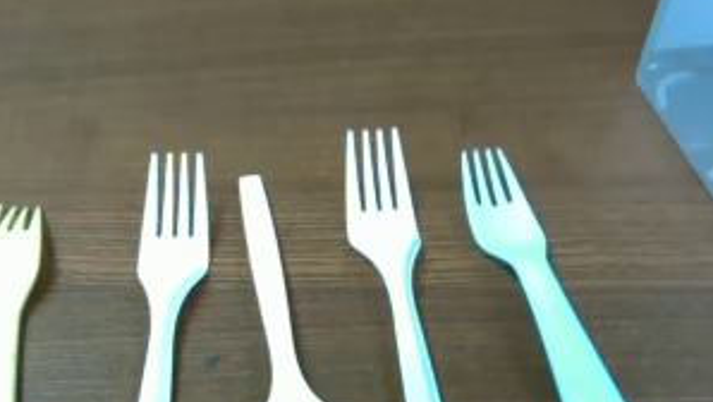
Question: Which has the lower depth value, the point at (472,25) or the point at (350,348)?
Answer: the point at (350,348)

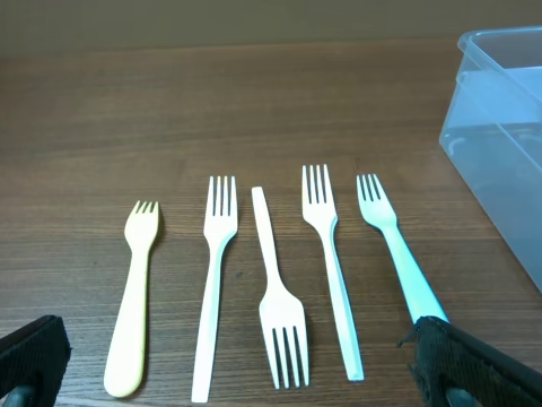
Question: Which has the lower depth value, the point at (320,55) or the point at (260,280)?
Answer: the point at (260,280)

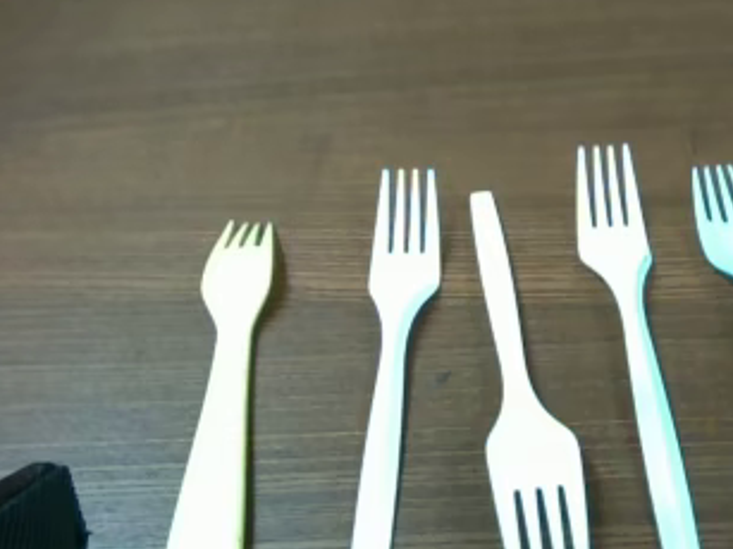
Question: Which has the lower depth value, the point at (395,301) or the point at (409,125)?
Answer: the point at (395,301)

